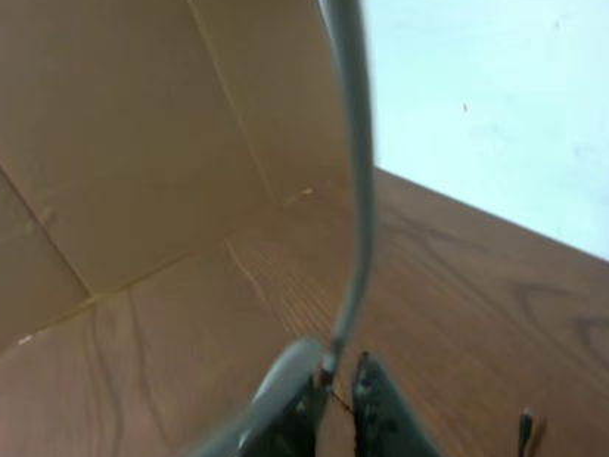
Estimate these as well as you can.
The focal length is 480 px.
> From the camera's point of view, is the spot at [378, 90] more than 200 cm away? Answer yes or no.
No
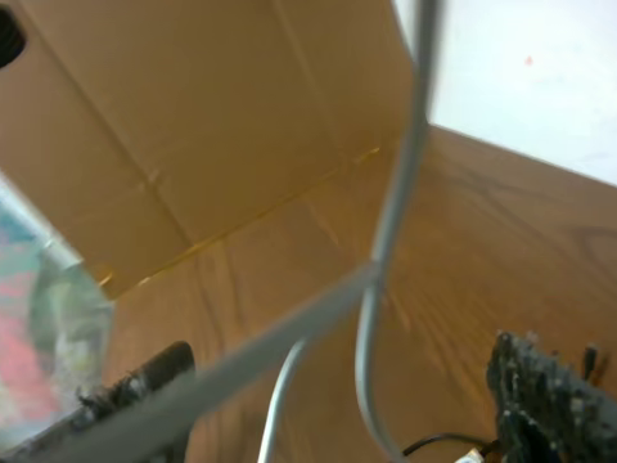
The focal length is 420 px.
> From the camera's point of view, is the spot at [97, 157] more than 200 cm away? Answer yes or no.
No
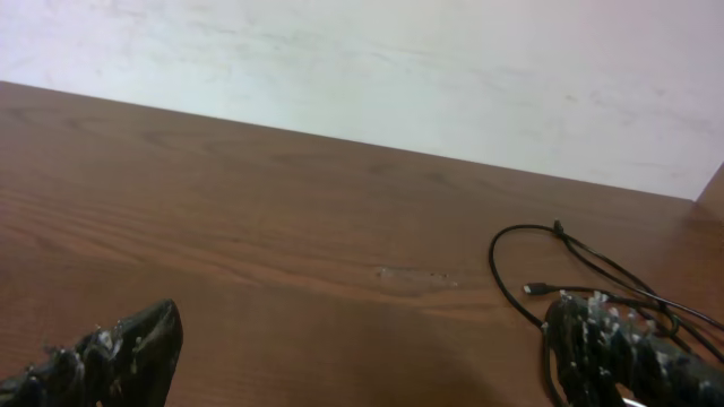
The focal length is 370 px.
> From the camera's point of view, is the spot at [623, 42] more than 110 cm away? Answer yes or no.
No
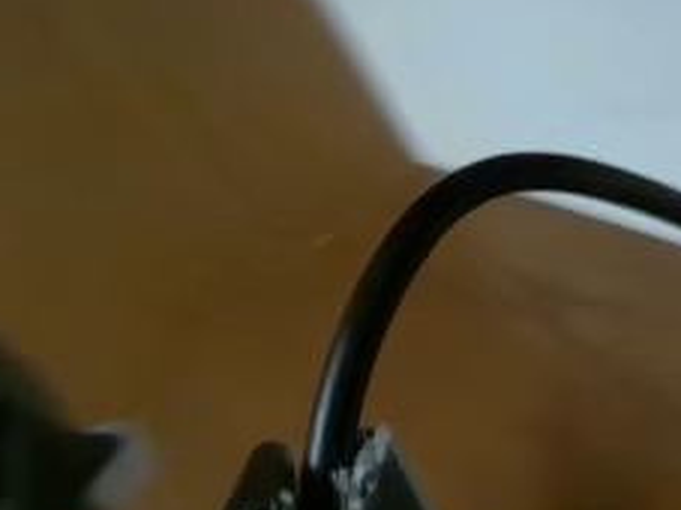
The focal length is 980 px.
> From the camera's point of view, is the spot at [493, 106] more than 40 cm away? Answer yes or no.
Yes
